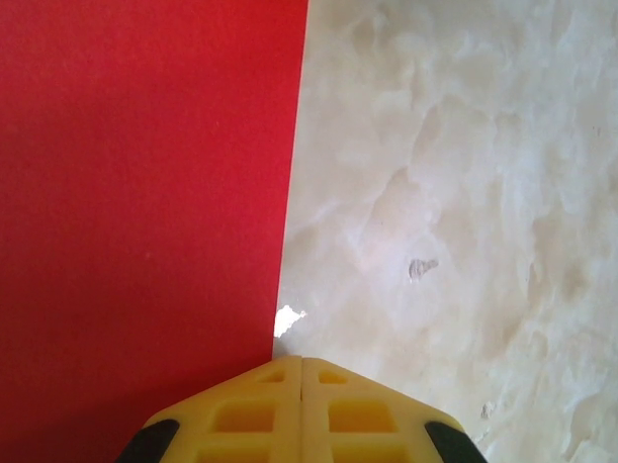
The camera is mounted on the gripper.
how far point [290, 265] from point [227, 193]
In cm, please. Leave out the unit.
2.3

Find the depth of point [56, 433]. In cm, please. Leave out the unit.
6.7

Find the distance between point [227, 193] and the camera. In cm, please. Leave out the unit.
8.2

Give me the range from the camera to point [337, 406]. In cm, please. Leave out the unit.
7.1

